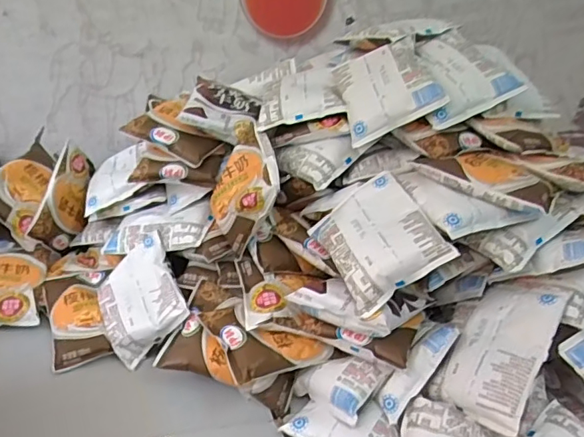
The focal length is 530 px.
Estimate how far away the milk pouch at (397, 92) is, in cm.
53.6
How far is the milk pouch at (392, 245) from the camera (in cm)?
47.1
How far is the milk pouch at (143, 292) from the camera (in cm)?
54.4
